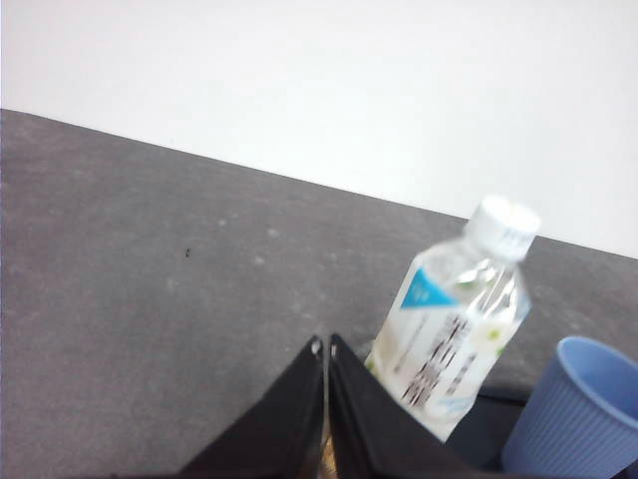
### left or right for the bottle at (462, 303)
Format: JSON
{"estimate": "right"}

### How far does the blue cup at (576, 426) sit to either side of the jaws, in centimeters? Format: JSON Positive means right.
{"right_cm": 16}

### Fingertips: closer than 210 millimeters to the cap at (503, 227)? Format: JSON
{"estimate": true}

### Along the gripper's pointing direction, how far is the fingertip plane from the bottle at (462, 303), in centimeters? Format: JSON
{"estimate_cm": 9}

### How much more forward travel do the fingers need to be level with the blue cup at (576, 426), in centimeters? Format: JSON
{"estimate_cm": 13}

